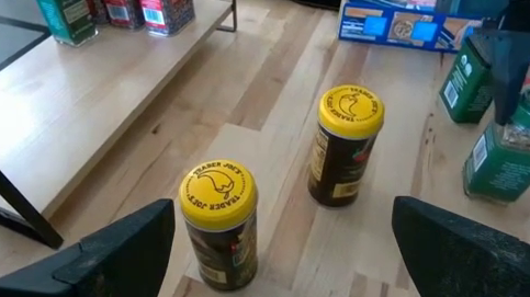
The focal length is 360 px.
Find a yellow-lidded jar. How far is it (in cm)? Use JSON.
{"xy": [218, 187], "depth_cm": 21.7}
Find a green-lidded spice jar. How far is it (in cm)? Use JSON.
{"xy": [514, 153], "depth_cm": 28.6}
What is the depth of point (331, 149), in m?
0.280
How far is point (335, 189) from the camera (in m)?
0.314
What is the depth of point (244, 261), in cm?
25.7
